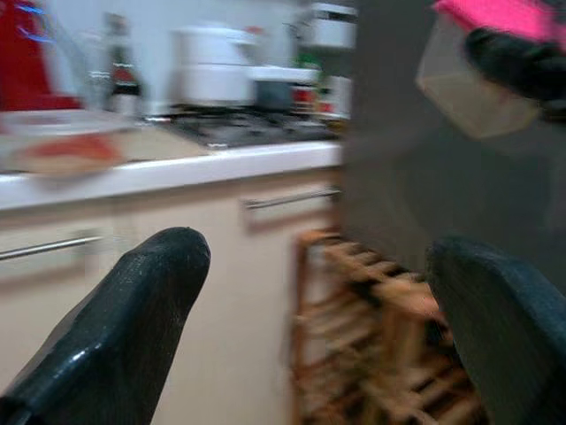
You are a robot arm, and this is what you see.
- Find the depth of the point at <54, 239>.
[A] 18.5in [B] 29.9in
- A
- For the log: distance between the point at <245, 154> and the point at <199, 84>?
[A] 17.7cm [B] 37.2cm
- B
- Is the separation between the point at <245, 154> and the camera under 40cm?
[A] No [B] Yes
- A
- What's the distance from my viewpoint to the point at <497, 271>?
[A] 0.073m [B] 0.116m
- A
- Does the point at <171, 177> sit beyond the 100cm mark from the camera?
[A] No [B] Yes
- A
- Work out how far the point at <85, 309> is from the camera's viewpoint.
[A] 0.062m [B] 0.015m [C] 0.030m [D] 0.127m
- A
